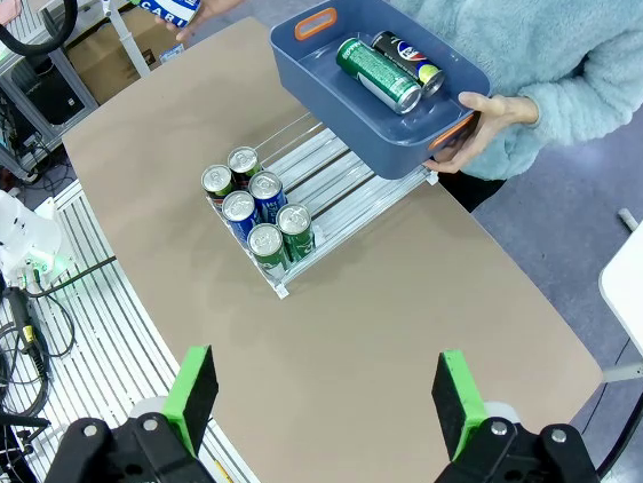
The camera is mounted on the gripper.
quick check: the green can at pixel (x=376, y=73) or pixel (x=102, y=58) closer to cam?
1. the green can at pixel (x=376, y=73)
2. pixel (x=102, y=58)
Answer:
1. the green can at pixel (x=376, y=73)
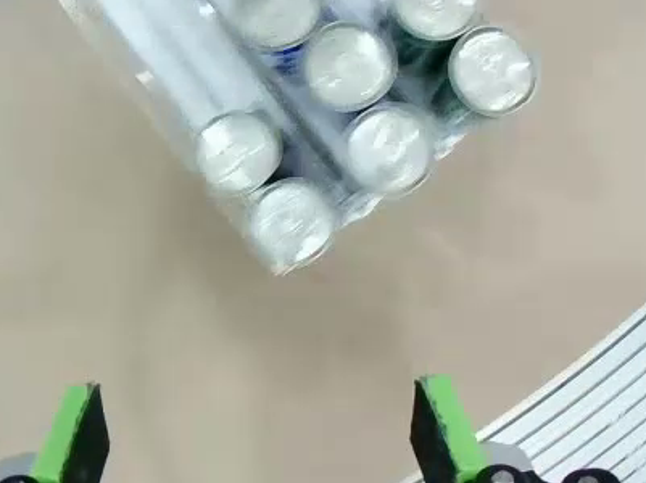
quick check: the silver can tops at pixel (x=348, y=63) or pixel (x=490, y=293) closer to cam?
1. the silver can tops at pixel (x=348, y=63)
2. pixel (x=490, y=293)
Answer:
1. the silver can tops at pixel (x=348, y=63)
